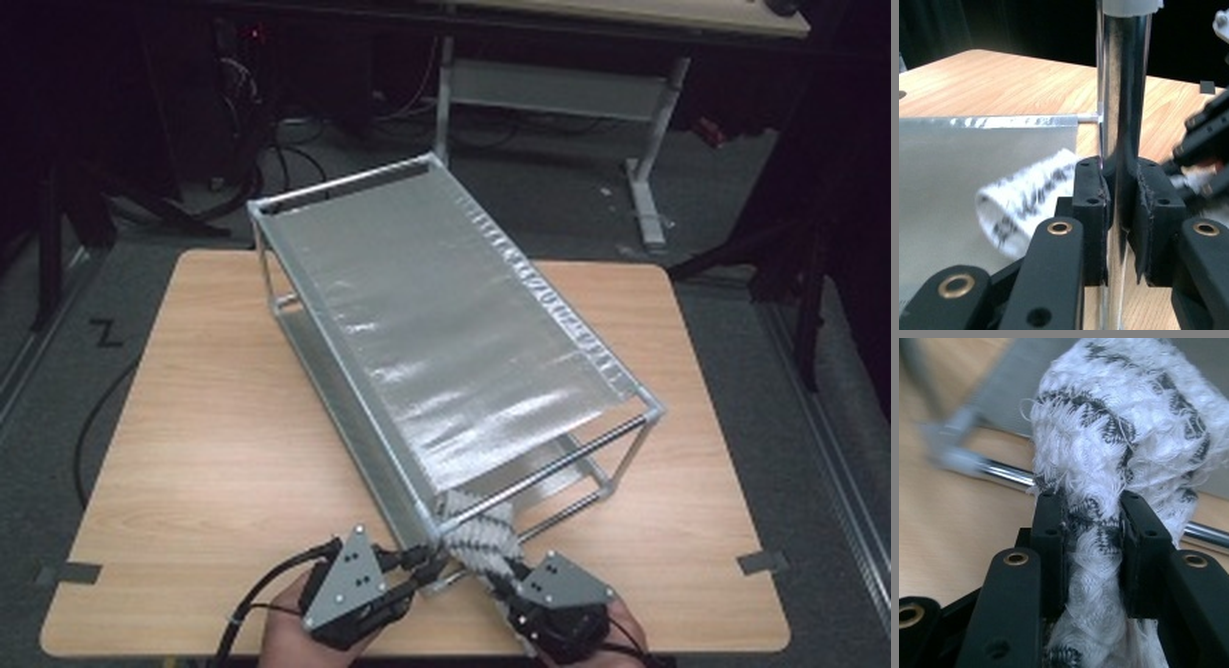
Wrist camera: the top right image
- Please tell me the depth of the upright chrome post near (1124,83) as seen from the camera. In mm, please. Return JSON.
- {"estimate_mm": 76}
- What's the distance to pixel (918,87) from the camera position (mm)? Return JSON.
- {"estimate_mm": 503}
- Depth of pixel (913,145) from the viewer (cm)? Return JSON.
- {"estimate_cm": 35.2}
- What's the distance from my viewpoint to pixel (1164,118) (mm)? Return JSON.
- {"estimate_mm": 362}
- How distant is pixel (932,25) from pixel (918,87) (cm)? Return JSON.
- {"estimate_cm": 178.0}
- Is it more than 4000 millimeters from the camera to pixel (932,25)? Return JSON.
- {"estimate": false}
